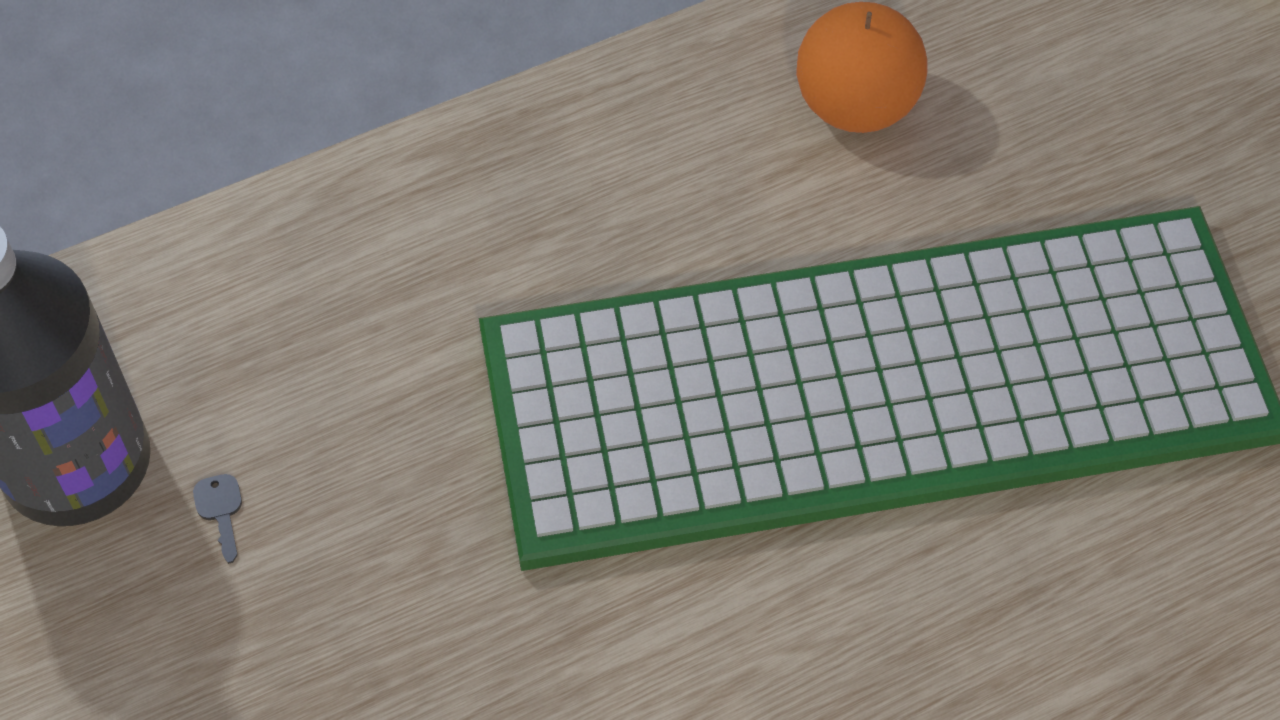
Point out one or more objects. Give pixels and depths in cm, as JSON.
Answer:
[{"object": "key", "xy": [220, 508], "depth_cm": 90.9}]

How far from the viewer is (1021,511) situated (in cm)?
91.0

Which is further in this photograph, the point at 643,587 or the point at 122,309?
the point at 122,309

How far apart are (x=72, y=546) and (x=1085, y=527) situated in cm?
45.7

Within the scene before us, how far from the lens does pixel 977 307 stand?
3.110 ft

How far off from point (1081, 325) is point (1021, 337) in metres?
0.030

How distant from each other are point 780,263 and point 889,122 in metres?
0.092

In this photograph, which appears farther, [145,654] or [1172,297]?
[1172,297]

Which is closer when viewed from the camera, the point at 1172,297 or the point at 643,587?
the point at 643,587

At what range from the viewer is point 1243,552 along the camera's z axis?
899mm

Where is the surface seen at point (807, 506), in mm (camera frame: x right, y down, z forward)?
(75, 66, 896)

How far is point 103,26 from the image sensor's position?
90.34 inches

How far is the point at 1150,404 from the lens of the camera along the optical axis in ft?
3.018

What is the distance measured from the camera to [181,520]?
0.909m

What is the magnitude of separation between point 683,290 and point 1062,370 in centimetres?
18.1

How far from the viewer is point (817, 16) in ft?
3.494

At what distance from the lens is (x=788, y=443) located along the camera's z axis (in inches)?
35.81

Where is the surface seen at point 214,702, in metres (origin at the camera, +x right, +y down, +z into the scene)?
(-0.183, 0.148, 0.863)
